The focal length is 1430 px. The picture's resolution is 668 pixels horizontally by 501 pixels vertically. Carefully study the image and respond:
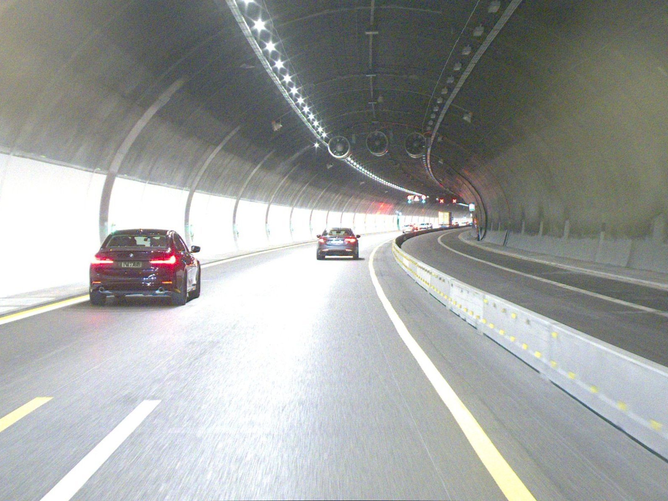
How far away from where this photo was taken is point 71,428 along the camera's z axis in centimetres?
1083

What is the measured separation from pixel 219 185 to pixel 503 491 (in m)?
60.2

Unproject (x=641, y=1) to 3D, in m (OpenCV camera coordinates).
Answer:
(6.92, -5.57, 32.25)

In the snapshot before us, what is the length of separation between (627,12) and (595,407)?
920 inches

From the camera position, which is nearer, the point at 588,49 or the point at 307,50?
the point at 588,49

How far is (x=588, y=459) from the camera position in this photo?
31.0ft

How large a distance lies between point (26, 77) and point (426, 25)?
22581mm

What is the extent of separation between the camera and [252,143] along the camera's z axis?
69.1 metres

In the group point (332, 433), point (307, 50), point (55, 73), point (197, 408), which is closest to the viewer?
point (332, 433)

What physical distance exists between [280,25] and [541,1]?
881 centimetres

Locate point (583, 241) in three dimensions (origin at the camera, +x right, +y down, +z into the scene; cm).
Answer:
(1065, -37, 6126)

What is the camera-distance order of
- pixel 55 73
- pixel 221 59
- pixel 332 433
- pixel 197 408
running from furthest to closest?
pixel 221 59, pixel 55 73, pixel 197 408, pixel 332 433

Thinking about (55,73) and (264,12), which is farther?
(264,12)

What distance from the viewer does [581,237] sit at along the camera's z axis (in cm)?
6157

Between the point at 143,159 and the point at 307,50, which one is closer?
the point at 143,159

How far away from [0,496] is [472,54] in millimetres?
45530

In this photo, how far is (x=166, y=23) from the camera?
1329 inches

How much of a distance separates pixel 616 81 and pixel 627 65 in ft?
8.79

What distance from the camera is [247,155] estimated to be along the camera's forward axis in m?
70.5

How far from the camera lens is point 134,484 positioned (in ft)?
27.7

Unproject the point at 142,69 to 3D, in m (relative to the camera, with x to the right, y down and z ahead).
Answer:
(-4.88, -4.57, 36.38)

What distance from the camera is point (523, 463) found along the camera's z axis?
365 inches

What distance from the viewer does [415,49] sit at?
178ft
